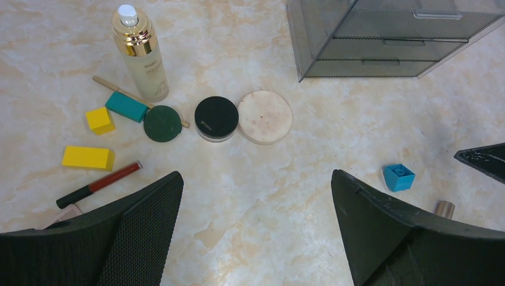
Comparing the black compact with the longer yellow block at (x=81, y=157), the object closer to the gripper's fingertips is the black compact.
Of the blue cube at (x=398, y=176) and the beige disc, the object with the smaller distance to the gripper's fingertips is the beige disc.
